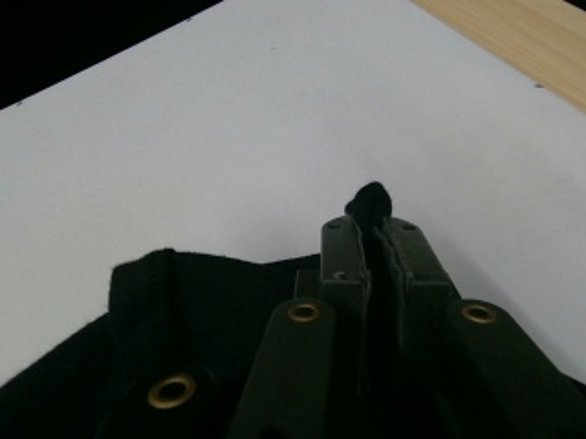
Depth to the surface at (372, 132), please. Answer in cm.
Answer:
Around 20.7 centimetres.
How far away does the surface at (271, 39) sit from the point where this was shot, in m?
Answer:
Roughly 0.264 metres.
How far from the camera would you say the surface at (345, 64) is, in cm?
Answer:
It's 23.8 centimetres away.
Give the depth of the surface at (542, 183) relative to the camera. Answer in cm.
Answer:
About 17.2 centimetres.
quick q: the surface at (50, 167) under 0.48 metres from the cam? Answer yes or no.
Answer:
yes
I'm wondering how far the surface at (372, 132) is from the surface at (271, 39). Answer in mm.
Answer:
Straight line: 108 millimetres.
